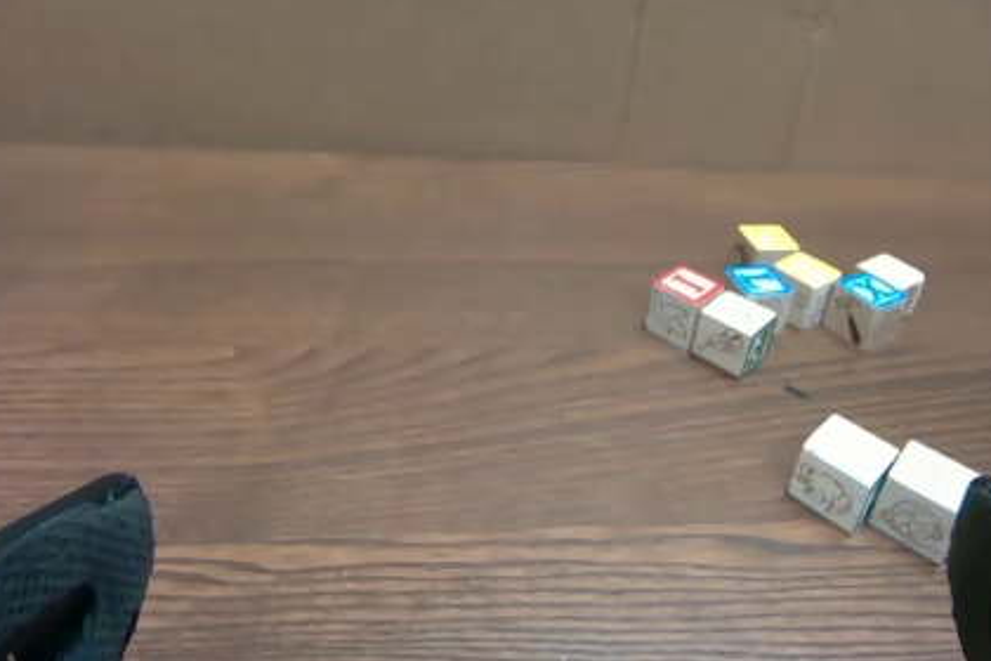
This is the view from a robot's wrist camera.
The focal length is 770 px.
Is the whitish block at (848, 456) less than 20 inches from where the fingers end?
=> Yes
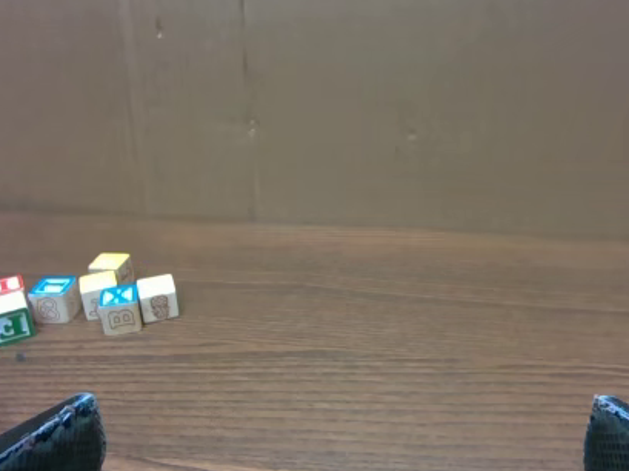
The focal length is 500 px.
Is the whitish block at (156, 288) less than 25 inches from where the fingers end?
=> Yes
